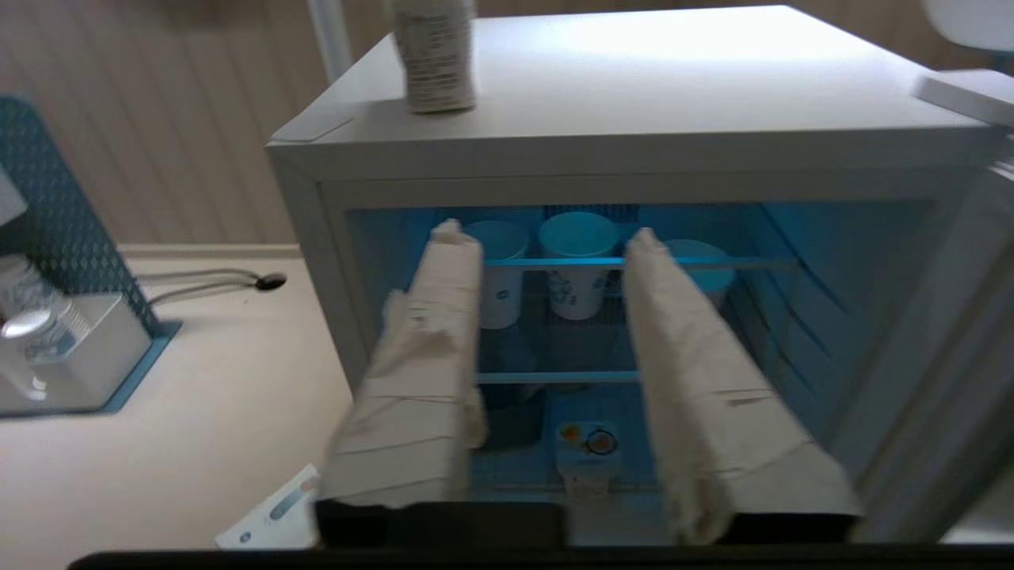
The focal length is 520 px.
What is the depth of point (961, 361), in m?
0.255
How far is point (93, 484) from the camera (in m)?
0.630
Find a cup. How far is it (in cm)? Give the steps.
Position in the image: (588, 460)
Edges: (586, 421), (590, 498)
Apparent span = √((590 − 586)² + (498 − 421)²) = 77 px
Real span ≈ 7.9 cm
Depth = focal length × real span / apparent span = 520 × 7.9 / 77 = 53.4 cm
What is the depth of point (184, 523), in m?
0.583
